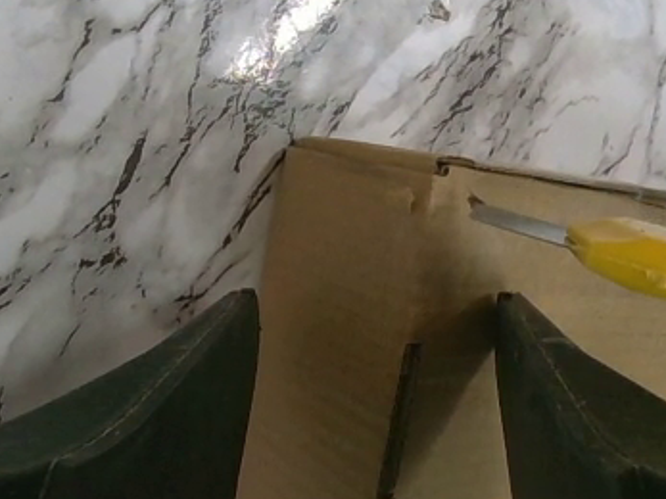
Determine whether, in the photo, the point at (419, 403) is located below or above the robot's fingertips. below
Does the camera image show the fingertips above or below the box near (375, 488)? above
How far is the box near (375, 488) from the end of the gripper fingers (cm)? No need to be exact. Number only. 3
